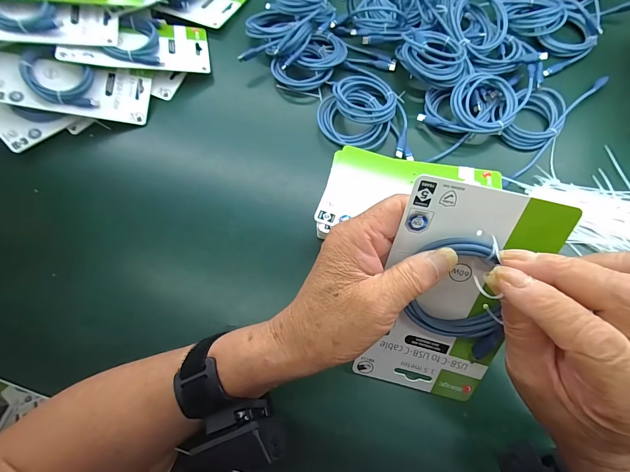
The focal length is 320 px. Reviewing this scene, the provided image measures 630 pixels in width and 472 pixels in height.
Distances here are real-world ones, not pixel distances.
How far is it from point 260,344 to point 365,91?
1.141 feet

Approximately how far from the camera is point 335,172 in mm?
351

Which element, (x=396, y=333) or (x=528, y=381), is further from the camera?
(x=396, y=333)

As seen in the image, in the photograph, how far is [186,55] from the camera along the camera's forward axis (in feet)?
1.482

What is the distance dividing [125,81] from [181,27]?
12.4cm

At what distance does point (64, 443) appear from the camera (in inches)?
8.92

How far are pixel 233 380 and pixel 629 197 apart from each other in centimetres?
44.7

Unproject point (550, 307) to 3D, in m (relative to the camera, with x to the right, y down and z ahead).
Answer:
(0.108, 0.033, 0.144)

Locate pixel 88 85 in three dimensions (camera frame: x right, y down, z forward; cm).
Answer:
(-29.5, -19.6, 41.4)

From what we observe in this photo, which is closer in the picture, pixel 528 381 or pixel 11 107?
pixel 528 381

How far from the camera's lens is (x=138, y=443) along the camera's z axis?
0.744ft

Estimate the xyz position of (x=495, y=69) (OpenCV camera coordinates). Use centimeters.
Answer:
(24.0, -22.1, 41.8)

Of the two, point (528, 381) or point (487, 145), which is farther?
point (487, 145)

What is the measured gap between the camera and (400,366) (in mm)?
263

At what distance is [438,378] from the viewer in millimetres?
261

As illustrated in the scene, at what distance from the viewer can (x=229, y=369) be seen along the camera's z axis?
213 mm

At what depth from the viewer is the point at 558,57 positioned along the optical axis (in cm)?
43.4

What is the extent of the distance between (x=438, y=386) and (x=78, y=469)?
0.275 metres

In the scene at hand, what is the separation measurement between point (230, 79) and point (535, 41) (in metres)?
0.437

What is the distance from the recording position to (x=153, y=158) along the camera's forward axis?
423mm

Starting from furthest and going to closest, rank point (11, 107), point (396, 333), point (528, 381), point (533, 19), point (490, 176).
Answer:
point (533, 19) → point (11, 107) → point (490, 176) → point (396, 333) → point (528, 381)

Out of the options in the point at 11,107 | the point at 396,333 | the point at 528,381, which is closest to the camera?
the point at 528,381

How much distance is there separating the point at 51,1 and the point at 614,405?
633 millimetres
